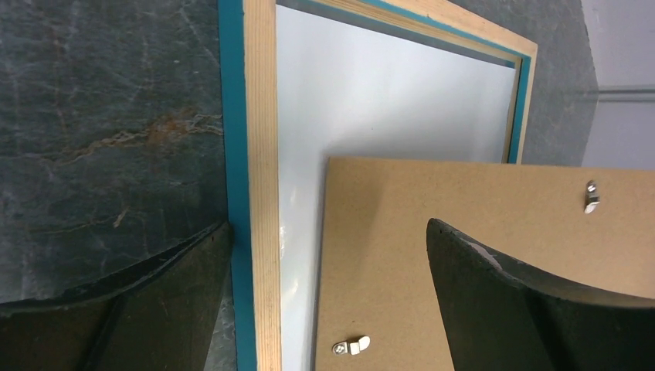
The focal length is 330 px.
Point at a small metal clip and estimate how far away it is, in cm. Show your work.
Location: (353, 345)
Endpoints: (333, 352), (369, 342)
Size in pixels = √((369 − 333)² + (352 − 342)²) = 37 px
Actual size ≈ 2.3 cm
Depth = focal length × actual size ÷ size in pixels = 330 × 2.3 ÷ 37 = 20.5 cm
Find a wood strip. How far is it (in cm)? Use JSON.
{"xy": [258, 73], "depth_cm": 14.0}
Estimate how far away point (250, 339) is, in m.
0.163
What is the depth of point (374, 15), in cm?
18.6
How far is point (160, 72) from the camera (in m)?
0.123
